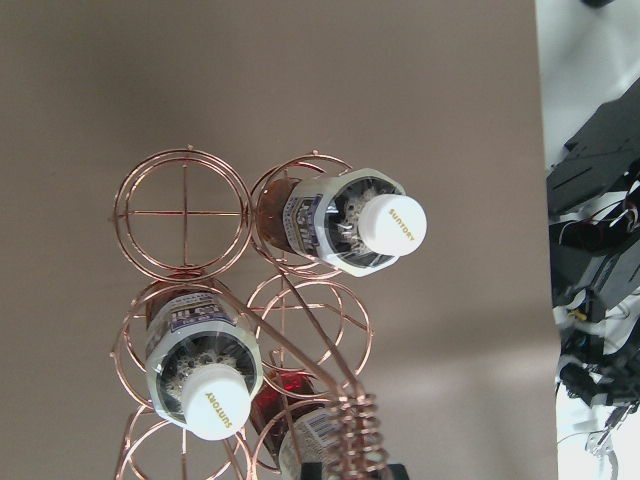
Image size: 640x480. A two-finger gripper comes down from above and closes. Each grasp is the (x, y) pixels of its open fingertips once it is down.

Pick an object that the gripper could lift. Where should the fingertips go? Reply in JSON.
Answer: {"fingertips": [[192, 175], [195, 139]]}

